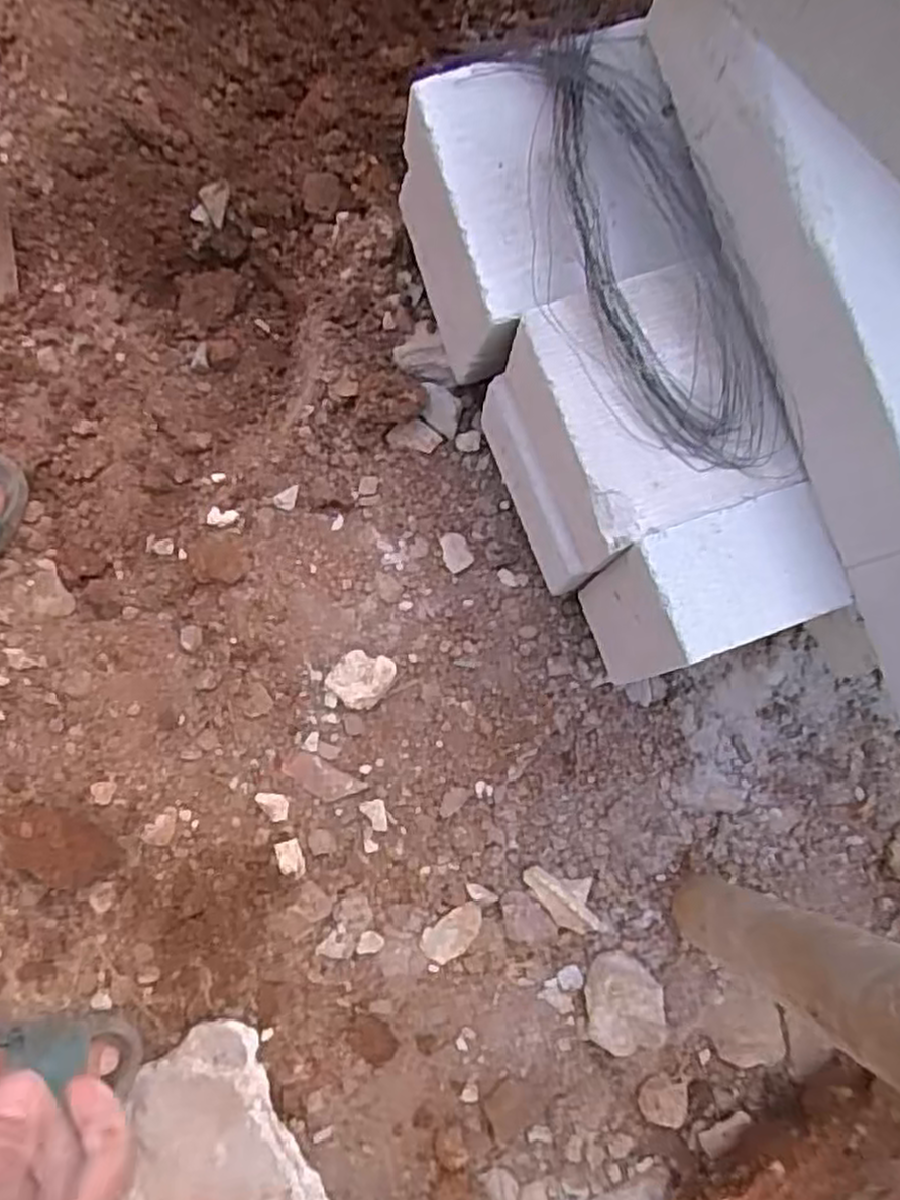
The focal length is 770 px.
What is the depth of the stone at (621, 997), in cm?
83.3
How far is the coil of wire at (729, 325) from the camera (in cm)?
59.1
